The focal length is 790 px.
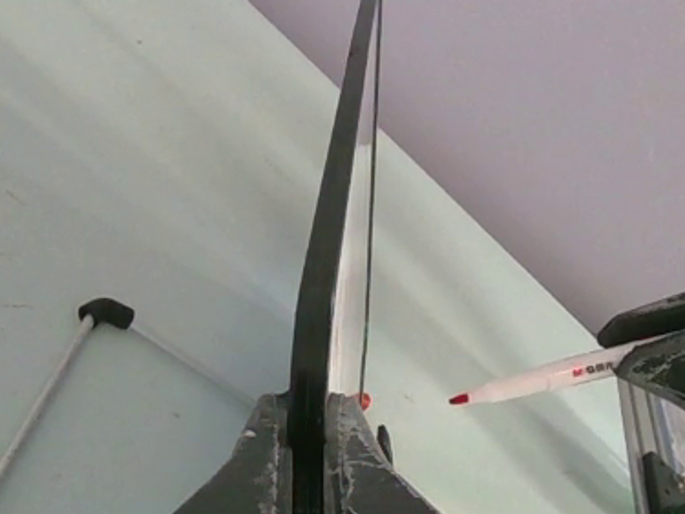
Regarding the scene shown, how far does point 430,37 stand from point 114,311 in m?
0.536

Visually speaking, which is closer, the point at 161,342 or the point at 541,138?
the point at 161,342

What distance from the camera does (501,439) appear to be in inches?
21.46

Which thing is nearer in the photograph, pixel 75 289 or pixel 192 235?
pixel 75 289

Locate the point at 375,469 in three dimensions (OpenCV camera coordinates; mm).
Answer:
(4, 28, 101)

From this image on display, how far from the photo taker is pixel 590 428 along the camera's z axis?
67.5cm

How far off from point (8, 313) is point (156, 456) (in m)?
0.084

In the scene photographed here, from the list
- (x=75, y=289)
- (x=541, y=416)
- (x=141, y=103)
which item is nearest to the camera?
(x=75, y=289)

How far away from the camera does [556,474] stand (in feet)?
1.861

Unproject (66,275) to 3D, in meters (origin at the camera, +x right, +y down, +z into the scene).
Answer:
(-0.127, 0.009, 0.357)

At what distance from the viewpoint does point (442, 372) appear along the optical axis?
552mm

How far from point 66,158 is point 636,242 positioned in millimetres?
620

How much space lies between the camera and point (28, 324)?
321mm

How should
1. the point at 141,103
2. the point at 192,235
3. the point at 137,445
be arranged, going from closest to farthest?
the point at 137,445, the point at 192,235, the point at 141,103

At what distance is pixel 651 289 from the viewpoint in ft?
2.802

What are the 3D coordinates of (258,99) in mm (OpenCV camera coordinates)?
(-69, -126, 647)

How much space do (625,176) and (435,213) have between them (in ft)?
0.677

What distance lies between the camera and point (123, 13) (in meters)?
0.582

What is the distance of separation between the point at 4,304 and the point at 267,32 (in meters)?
0.515

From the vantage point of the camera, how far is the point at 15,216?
359mm

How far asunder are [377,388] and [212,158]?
0.616ft

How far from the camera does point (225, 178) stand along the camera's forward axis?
20.53 inches

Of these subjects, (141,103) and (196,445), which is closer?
(196,445)
